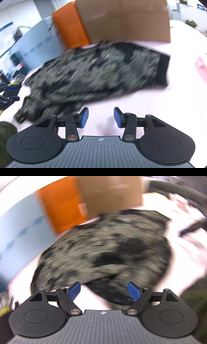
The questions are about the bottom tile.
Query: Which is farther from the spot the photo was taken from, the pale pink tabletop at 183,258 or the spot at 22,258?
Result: the spot at 22,258
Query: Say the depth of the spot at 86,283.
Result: 22.5cm
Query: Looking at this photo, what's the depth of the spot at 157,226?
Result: 32.8cm
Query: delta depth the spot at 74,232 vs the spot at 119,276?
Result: 20.5cm
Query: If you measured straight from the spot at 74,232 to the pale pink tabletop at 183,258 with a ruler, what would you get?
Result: 44.5cm
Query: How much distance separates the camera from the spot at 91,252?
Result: 29.6cm
